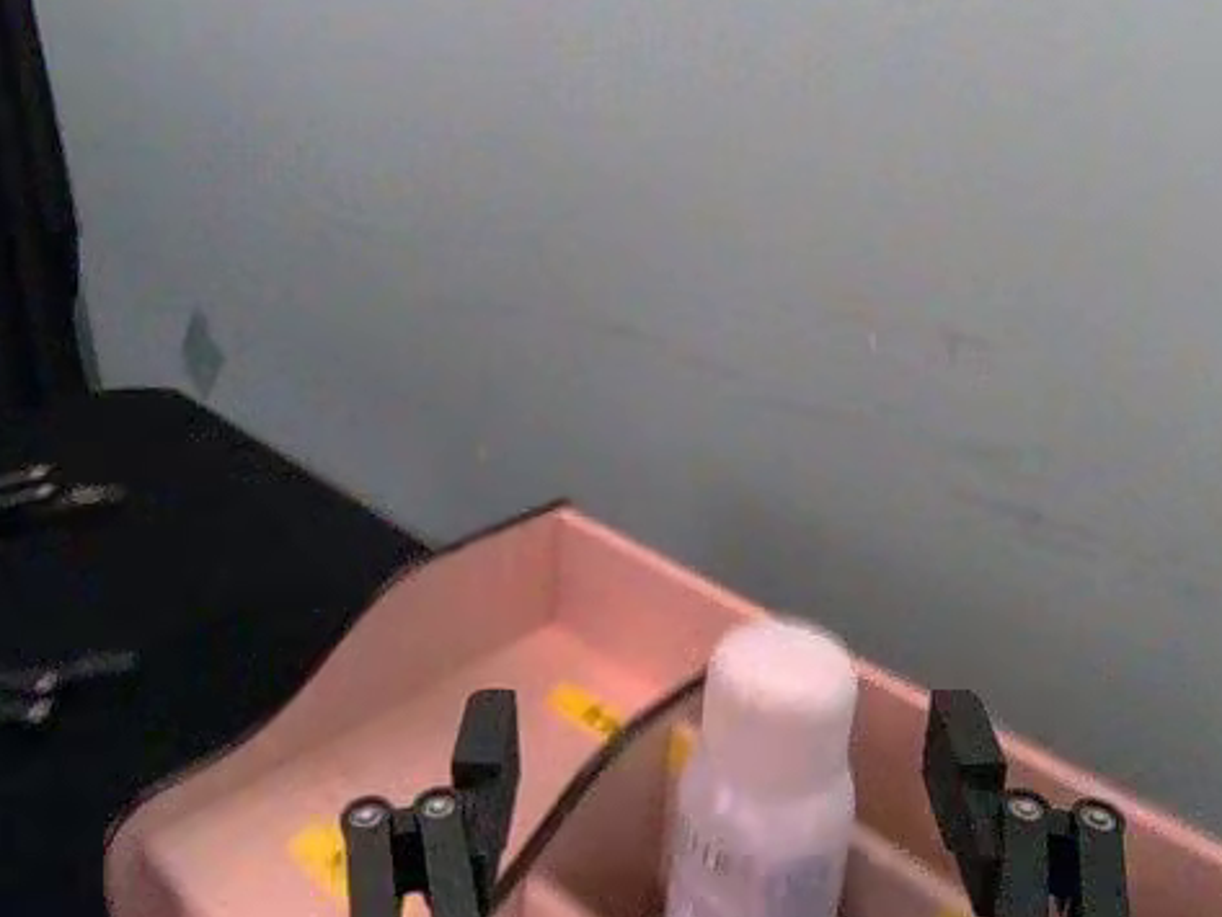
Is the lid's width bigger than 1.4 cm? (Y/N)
Y.
